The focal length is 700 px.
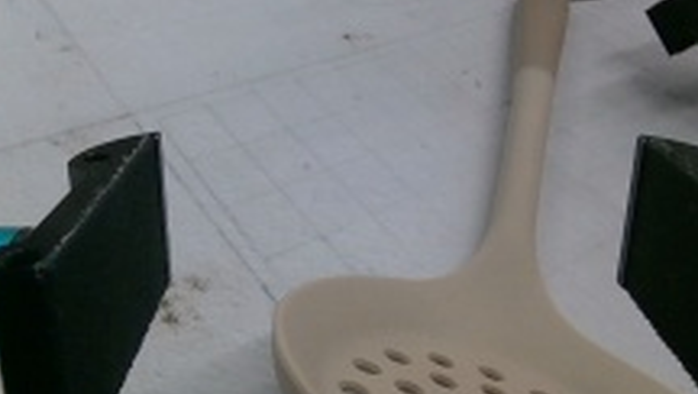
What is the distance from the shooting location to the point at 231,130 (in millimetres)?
243

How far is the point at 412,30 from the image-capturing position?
1.033ft

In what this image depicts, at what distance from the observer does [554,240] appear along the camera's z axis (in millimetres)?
231

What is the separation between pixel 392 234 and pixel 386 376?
6.9 centimetres

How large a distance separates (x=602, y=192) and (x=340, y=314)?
0.416 ft

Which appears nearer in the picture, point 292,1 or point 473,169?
point 473,169

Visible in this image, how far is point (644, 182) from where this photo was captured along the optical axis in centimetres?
9.9

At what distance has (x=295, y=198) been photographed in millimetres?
224

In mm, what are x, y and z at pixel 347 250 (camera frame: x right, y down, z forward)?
(-1, 16, 212)

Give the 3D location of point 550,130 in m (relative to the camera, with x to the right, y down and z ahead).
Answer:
(0.079, -0.026, 0.277)

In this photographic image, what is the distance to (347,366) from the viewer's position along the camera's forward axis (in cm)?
15.8

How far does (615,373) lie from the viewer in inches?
7.07

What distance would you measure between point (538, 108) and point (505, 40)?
0.07m

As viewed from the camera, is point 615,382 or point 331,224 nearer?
point 615,382

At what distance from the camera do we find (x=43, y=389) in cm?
6.7

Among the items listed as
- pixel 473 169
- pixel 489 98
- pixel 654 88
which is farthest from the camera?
pixel 654 88

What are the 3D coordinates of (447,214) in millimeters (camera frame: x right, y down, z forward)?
(32, 5, 231)

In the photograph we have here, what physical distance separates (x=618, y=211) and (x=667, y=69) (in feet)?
0.39

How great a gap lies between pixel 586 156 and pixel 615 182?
0.01 meters

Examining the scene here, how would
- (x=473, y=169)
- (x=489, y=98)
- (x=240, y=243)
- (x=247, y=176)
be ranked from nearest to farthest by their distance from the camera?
(x=240, y=243), (x=247, y=176), (x=473, y=169), (x=489, y=98)

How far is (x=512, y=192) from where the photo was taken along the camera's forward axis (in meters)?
0.23

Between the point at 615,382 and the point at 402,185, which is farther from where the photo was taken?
the point at 402,185

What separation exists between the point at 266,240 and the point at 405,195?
5.1cm
